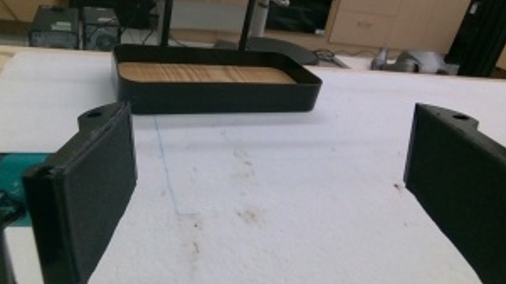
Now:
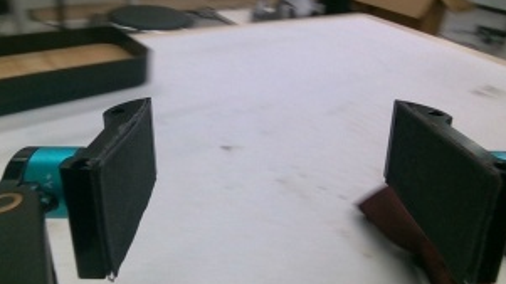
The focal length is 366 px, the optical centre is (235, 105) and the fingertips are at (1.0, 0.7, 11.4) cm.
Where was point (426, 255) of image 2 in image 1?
out of view
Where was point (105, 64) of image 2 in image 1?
[281, 86]
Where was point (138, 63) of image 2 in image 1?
[311, 90]
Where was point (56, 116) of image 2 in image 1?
[238, 123]
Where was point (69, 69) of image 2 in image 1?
[252, 85]
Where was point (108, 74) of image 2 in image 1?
[282, 96]
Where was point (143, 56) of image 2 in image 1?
[315, 85]
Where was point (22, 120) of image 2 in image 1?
[212, 120]
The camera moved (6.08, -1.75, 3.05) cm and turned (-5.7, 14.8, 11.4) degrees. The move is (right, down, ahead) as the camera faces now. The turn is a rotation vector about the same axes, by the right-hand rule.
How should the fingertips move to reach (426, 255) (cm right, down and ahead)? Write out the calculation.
Same point in image 1: out of view, so can't triangulate
Depth by eye ≈ 19.1 cm
Right of the camera ≈ 10.1 cm
Down from the camera ≈ 7.9 cm
From the fingertips = (right, down, depth) - fingertips = (10.1, 7.9, 19.1) - (1.0, 0.7, 11.4) = (9.1, 7.2, 7.7) cm
Would closing now pinch that exact spot? no
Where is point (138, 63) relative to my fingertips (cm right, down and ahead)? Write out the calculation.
Same point in image 1: (311, 90)
Lens distortion: small
With the camera's turn undone = (311, 90) rotated by (5.7, -14.8, -11.4) degrees = (208, 49)
Parallax in x = 208 - 138 = 70 px
Pixels from centre = 208 - 235 = -27 px
Depth = (focal length · move right - pixels from centre · move ahead) / parallax = (366 · 6.08 - (-27) · 3.05) / 70 = (2225.28 - (-82.35)) / 70 = 2307.63 / 70 = 33.0 cm
Right of the camera = (x - centre x) · depth / focal length = (138 - 235) · 33.0 / 366 = -8.7 cm
Down from the camera = (y - centre y) · depth / focal length = (63 - 105) · 33.0 / 366 = -3.8 cm
From the fingertips = (right, down, depth) - fingertips = (-8.7, -3.8, 33.0) - (1.0, 0.7, 11.4) = (-9.7, -4.5, 21.6) cm
Would closing now pinch that exact spot? no
